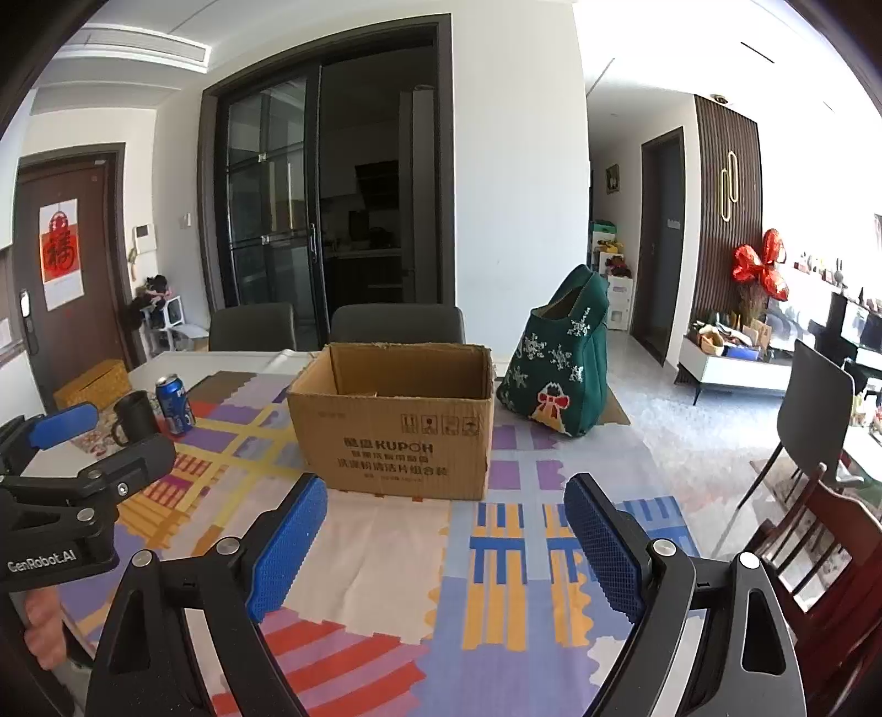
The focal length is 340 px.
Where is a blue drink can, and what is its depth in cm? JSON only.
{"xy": [170, 386], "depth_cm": 47.7}
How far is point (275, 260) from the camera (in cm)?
170.4
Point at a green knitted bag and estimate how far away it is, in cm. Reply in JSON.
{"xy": [555, 376], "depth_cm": 49.1}
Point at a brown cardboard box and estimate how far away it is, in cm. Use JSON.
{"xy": [390, 419], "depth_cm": 35.3}
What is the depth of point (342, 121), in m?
2.56
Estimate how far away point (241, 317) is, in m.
1.00
